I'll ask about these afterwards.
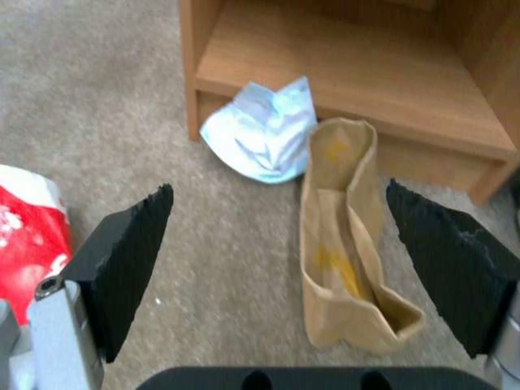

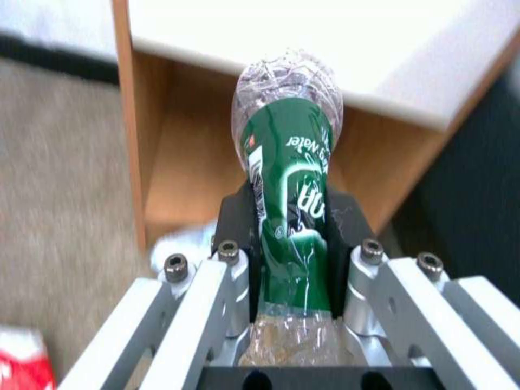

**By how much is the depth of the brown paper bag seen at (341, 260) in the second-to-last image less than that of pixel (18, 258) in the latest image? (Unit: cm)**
12.1

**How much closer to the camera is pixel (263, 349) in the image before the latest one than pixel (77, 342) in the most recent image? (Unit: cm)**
12.2

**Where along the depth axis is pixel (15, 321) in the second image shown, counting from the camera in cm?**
35.1

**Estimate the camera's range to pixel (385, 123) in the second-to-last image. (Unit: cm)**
30.8

